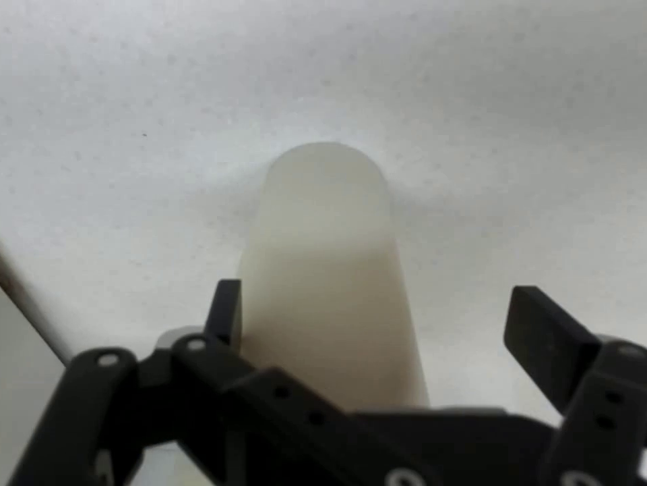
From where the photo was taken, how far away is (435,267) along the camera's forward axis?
11.59 inches

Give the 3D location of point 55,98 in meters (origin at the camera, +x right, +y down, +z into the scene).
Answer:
(-0.121, -0.065, 0.214)

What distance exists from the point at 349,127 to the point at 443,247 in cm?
9.6

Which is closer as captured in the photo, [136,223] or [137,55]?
[137,55]

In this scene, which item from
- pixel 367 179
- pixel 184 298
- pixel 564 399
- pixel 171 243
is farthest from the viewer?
pixel 184 298

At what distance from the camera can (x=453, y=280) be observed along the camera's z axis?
30.2cm

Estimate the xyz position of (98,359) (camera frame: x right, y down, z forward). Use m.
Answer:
(-0.048, 0.025, 0.103)

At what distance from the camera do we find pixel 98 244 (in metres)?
0.29

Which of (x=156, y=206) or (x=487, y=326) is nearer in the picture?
(x=156, y=206)

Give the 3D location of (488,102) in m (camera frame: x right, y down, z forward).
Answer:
(0.068, -0.058, 0.211)

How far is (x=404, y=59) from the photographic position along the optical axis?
0.20 m

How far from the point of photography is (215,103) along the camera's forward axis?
21.5 cm

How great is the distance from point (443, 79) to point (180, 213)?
0.496 feet

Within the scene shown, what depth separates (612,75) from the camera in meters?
0.20

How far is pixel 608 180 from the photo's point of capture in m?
0.24

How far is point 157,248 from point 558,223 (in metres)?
0.22

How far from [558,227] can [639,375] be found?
0.17 metres

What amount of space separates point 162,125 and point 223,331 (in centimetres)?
13.5

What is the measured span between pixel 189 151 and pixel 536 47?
153mm

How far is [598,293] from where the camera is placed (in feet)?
1.00

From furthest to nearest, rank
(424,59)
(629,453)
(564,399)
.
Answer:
1. (424,59)
2. (564,399)
3. (629,453)

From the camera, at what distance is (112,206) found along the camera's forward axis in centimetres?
26.6

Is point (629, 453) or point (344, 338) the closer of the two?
point (629, 453)
